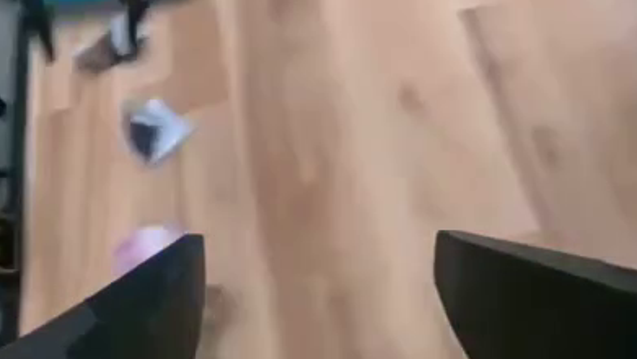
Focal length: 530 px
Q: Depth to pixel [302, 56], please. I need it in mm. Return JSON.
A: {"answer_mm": 400}
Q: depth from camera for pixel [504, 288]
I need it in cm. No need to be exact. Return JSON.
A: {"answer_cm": 9}
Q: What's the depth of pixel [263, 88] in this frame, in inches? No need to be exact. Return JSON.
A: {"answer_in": 16}
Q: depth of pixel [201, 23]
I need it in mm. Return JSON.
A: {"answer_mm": 429}
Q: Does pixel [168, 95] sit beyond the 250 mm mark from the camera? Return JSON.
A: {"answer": true}
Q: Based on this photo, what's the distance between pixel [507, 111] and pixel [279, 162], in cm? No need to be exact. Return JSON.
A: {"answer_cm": 16}
